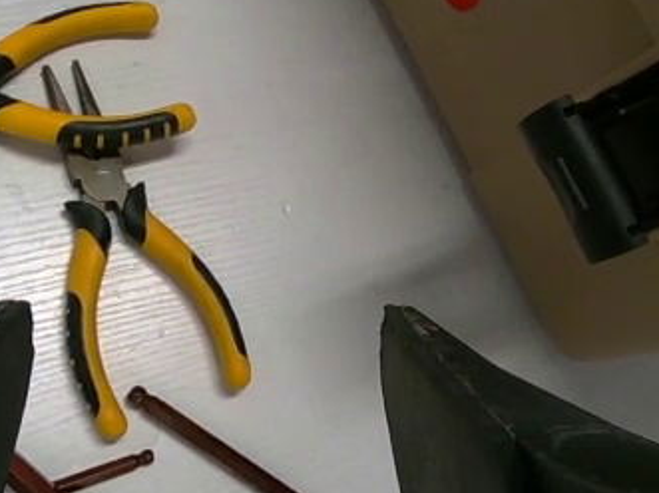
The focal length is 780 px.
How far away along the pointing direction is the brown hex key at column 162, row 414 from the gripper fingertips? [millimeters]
Something like 60 mm.
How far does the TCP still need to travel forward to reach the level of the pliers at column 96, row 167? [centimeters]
15.0 cm more.
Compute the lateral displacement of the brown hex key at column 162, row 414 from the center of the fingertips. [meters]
About 0.022 m left.
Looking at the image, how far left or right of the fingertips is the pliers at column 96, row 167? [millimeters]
Should be 52 mm left.
